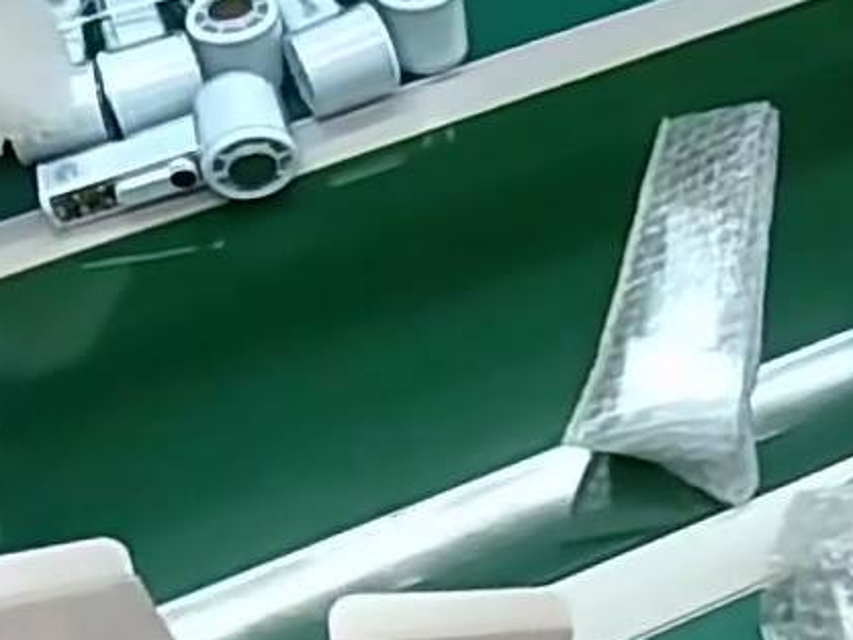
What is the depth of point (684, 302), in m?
0.61
